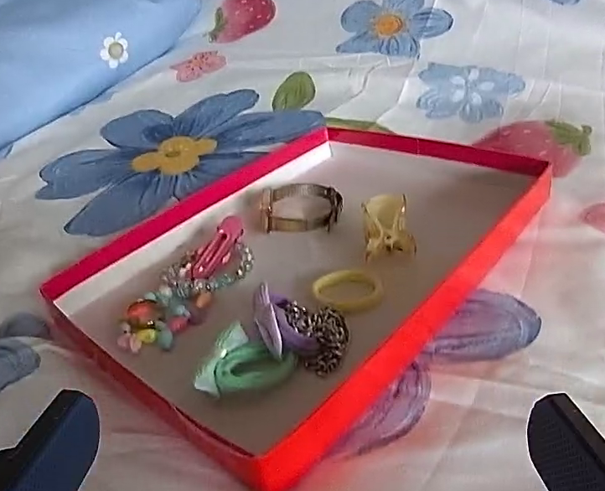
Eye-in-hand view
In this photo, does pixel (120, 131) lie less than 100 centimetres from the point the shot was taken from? yes
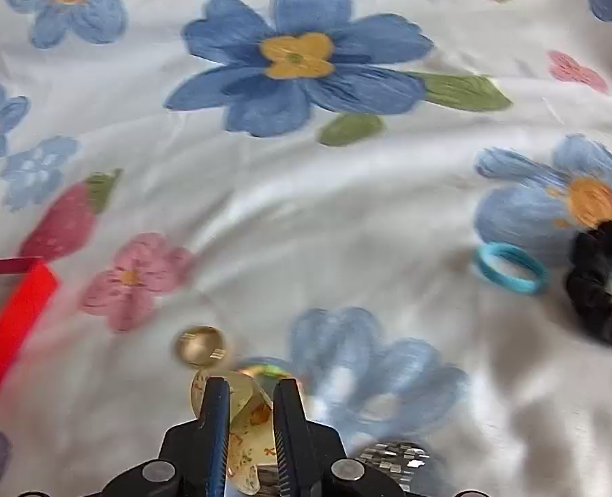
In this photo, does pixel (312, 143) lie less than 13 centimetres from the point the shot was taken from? no
